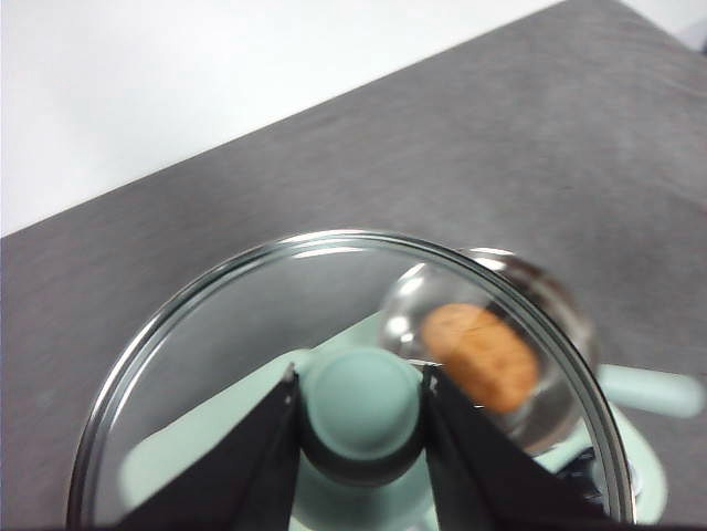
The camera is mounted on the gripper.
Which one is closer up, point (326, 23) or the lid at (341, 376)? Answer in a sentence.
Comparing point (326, 23) with the lid at (341, 376), the nearer to the camera is the lid at (341, 376).
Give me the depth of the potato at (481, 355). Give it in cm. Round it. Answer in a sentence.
The potato at (481, 355) is at a depth of 32 centimetres.
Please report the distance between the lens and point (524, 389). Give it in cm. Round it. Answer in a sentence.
The distance from the camera to point (524, 389) is 32 centimetres.
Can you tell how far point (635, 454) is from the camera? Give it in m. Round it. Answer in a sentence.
Point (635, 454) has a depth from the camera of 0.40 metres.
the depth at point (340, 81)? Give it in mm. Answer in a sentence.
Measured from the camera, point (340, 81) is 673 millimetres away.
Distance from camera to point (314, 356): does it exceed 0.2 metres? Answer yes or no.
no
